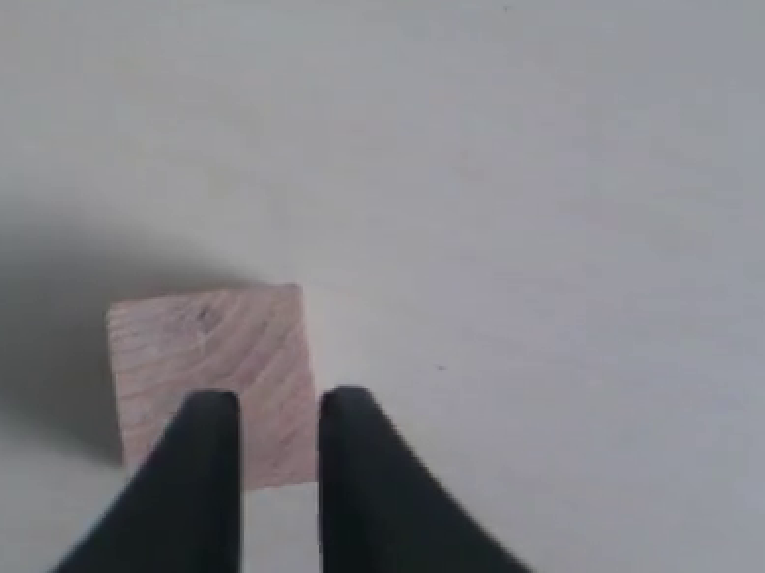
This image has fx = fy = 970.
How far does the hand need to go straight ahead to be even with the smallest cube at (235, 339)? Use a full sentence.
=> Projected onto the approach axis, the distance from the fingertips to the smallest cube at (235, 339) comes to 6.4 centimeters.
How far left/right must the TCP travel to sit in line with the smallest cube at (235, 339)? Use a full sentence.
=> I need to move sideways to line up with the smallest cube at (235, 339), and the move is 0.7 centimeters left.
